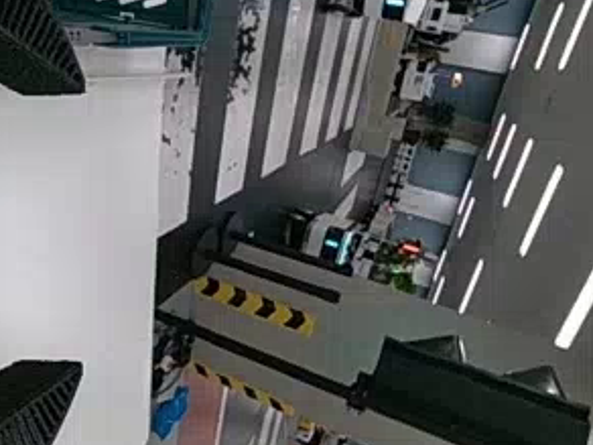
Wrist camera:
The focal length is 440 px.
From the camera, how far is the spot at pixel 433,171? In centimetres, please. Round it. 1499 centimetres
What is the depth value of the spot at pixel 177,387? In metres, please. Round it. 2.89 metres
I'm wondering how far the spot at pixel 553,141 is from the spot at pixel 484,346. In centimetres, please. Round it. 496 centimetres
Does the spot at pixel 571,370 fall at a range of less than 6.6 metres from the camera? yep
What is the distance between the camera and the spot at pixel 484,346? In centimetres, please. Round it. 274 centimetres
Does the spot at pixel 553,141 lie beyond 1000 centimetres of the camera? nope
